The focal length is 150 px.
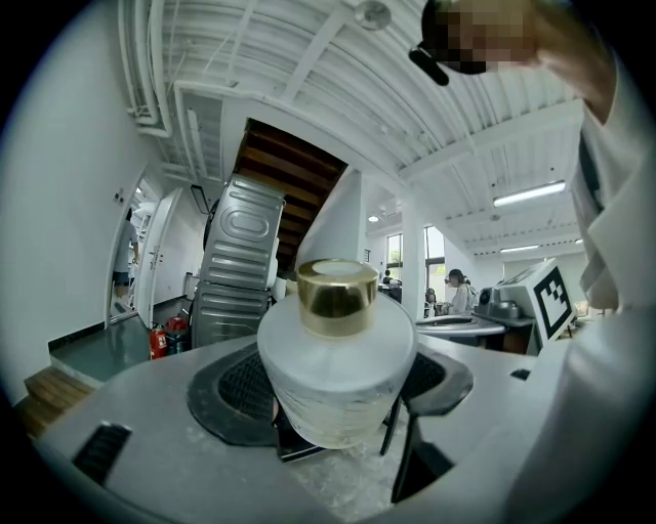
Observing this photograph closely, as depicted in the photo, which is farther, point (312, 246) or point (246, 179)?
point (312, 246)

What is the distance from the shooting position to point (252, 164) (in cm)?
153.4

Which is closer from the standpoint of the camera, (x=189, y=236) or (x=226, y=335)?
(x=226, y=335)

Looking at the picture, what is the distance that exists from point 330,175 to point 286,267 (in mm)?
1836

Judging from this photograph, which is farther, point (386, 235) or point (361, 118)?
point (386, 235)

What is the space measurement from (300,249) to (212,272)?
1894mm

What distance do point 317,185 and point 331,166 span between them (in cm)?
30.8

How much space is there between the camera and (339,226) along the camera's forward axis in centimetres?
185.9

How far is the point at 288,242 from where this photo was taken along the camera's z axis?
100.33 inches

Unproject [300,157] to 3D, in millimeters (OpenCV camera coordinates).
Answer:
(-353, -1210, 1592)

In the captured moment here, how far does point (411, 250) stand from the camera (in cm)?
187.6

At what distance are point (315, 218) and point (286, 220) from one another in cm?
45.6

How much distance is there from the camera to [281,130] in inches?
54.33

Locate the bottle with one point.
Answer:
[333, 359]

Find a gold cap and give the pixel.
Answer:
(337, 294)

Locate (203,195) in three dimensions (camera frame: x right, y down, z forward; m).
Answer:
(-2.343, -1.187, 2.242)

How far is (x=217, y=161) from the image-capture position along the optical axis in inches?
71.97

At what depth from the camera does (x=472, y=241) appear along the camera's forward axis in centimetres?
357.3

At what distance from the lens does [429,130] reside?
3.849ft
